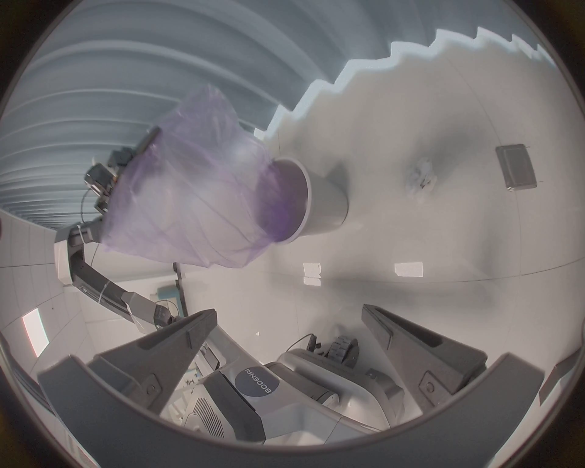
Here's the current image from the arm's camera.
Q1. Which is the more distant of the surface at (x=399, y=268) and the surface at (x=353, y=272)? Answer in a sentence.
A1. That's the surface at (x=353, y=272).

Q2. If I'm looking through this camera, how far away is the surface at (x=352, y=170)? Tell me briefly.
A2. About 48.3 centimetres.

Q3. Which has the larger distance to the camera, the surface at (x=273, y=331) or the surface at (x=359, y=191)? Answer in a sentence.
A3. My answer is the surface at (x=273, y=331).

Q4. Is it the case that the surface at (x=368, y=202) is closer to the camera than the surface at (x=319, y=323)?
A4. Yes

